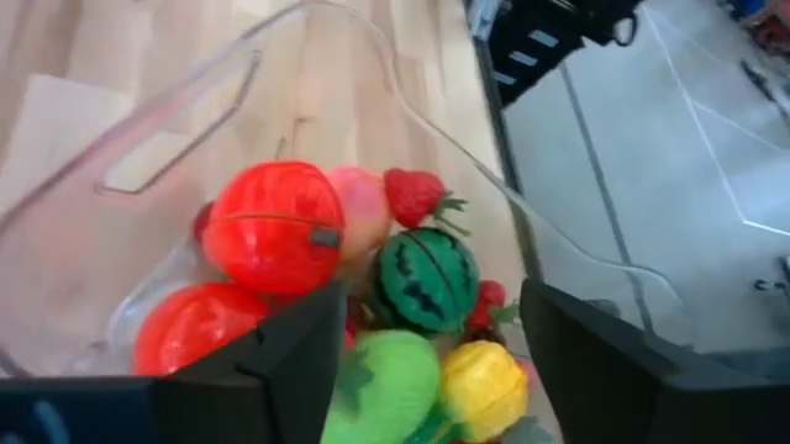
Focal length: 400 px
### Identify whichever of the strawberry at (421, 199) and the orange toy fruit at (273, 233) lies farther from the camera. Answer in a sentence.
The strawberry is more distant.

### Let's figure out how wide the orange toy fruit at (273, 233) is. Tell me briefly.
roughly 0.053 m

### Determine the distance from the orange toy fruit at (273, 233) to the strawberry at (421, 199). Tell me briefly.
0.082 m or so.

